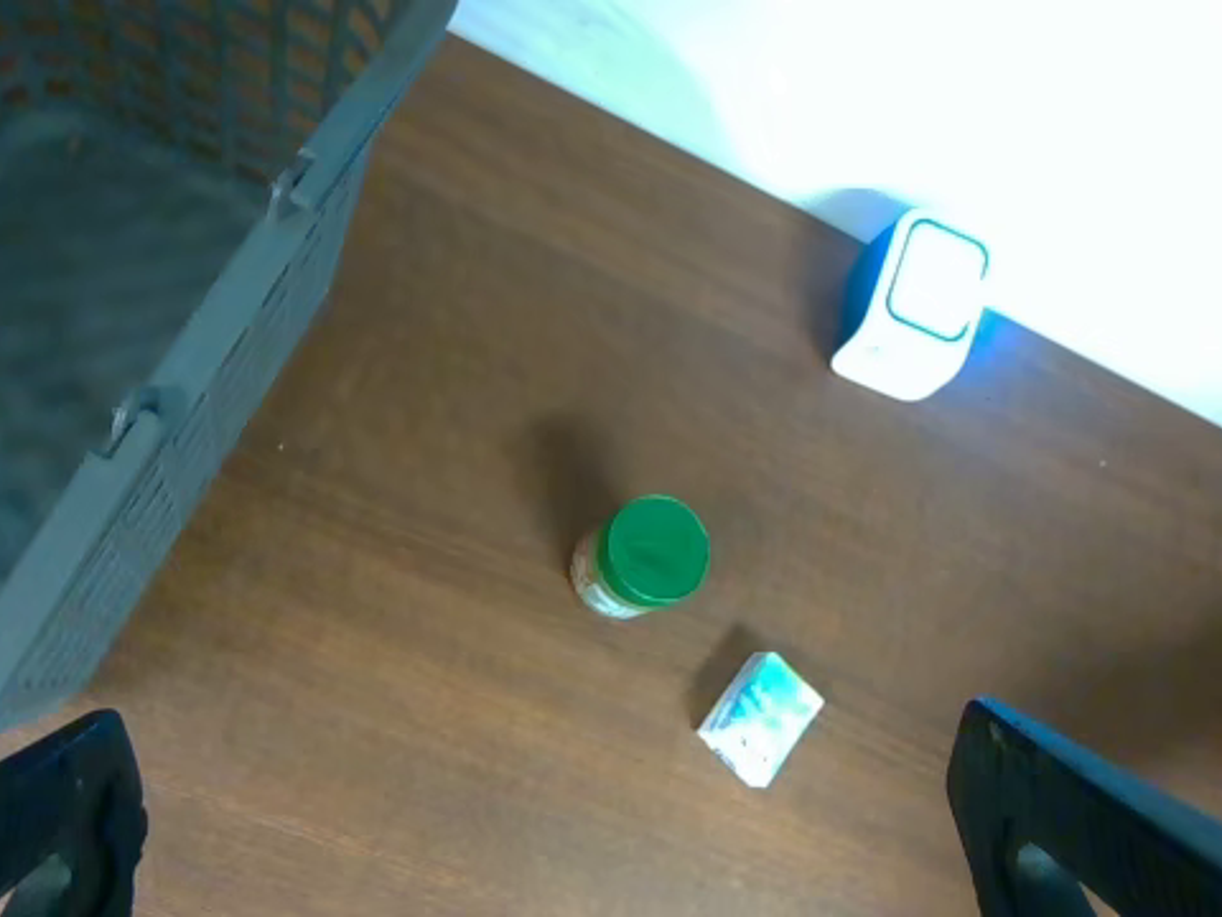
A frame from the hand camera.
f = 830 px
With x increasing rightward in the image, would sorting the list [the white barcode scanner, the jar] by ascending x leave it unchanged? -> no
Using the usual image convention with the origin at the top-left corner, which has a smaller row index: the jar or the white barcode scanner? -> the white barcode scanner
Which way should the white barcode scanner slide to get farther from the centre of the photo, right or left? -> right
